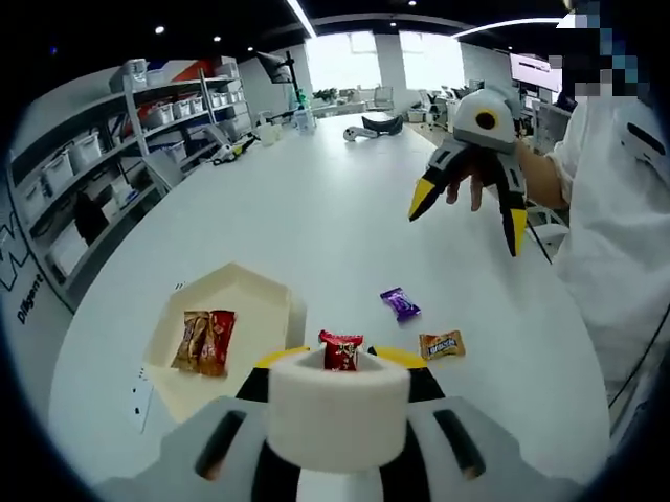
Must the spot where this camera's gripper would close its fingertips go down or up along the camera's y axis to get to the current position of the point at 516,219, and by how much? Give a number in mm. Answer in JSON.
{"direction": "up", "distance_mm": 81}

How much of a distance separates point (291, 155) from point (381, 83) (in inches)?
193.57

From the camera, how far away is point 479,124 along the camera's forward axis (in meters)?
0.17

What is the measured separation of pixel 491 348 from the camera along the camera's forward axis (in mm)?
167

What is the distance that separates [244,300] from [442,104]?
494.2 centimetres

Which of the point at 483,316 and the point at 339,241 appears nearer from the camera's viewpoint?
the point at 483,316

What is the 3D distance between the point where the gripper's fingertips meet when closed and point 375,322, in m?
0.10

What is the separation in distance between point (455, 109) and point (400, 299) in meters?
4.22

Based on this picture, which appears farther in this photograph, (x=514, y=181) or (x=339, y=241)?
(x=339, y=241)

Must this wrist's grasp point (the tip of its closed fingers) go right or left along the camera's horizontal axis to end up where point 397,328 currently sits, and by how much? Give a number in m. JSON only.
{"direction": "right", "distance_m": 0.061}

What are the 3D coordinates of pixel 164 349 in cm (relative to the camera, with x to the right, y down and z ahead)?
(-22.2, 12.6, 19.3)

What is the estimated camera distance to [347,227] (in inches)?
13.80

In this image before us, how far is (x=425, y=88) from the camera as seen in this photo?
3941 mm

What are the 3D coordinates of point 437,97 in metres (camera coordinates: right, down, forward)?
(2.031, -3.184, 3.462)

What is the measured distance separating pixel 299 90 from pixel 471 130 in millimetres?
1204

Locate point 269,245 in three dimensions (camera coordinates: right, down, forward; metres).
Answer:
(-0.113, -0.009, 0.346)

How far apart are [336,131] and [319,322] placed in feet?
3.35

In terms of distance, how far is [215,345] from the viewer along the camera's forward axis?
19.6 centimetres

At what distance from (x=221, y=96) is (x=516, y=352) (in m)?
4.14

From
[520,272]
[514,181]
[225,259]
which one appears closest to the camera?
[514,181]

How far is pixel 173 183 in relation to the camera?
1.12m

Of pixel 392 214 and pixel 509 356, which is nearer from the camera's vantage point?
pixel 509 356

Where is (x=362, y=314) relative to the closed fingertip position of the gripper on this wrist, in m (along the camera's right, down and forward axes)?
(0.027, 0.018, 0.105)

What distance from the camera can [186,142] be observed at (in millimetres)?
2449

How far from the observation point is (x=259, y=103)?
12.590ft

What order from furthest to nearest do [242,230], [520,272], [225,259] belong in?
[242,230] > [225,259] > [520,272]

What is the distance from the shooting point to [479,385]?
14.3 cm
